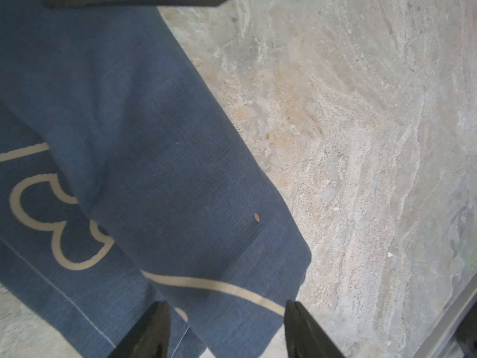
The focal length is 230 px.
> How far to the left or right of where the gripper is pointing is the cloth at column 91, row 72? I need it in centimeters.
left: 7.2
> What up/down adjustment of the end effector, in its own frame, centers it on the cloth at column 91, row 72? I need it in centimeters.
up: 7.7
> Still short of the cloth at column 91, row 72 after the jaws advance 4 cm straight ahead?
Yes.
